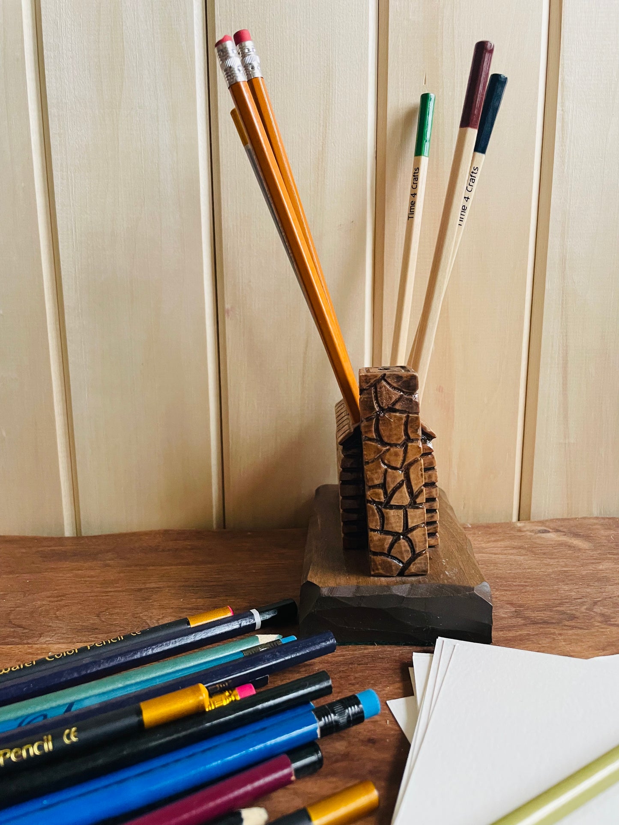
larger camera distance the green tipped pencil at <414, 230> or the wooden base of holder:
the green tipped pencil
depth at point <229, 250>:
33 centimeters
point <6, 242> depth estimate:
33 centimeters
the maroon tipped pencil at <451, 211> camera depth:
30 centimeters
point <587, 12> distance from viewpoint:
32 centimeters
